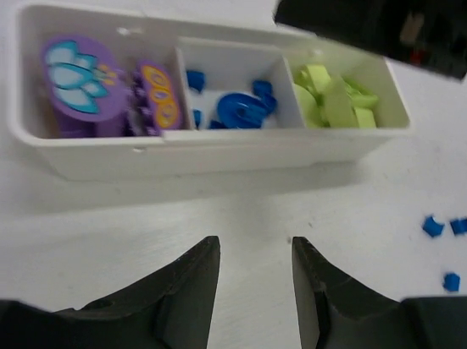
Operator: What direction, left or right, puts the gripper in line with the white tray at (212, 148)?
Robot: left
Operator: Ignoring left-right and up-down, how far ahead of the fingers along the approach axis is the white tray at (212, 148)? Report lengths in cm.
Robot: approx. 8.1 cm
